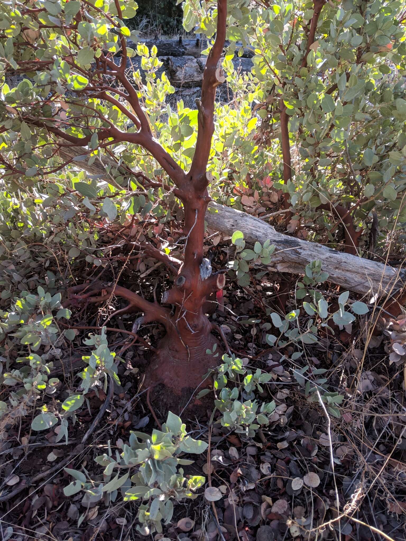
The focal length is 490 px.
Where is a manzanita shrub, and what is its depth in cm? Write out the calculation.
Location: (144, 474)
Edges: (65, 495), (206, 448)
Size in pixels = sqrt((206 - 65)**2 + (495 - 448)**2) = 149 px
Real size ~ 26.8 cm
Distance = focal length * real size / size in pixels = 490 * 26.8 / 149 = 88.1 cm
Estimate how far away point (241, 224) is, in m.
1.309
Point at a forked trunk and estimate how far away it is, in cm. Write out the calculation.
Location: (190, 312)
Edges: (178, 393), (204, 189)
Size in pixels = sqrt((204 - 178)**2 + (393 - 189)**2) = 206 px
Real size ~ 51.0 cm
Distance = focal length * real size / size in pixels = 490 * 51.0 / 206 = 121.3 cm
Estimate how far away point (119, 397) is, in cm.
122.3
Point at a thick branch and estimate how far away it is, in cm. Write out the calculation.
Location: (286, 154)
Edges: (282, 97), (288, 223)
Size in pixels = sqrt((288 - 282)**2 + (223 - 97)**2) = 126 px
Real size ~ 36.0 cm
Distance = focal length * real size / size in pixels = 490 * 36.0 / 126 = 140.0 cm
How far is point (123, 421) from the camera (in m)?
1.170
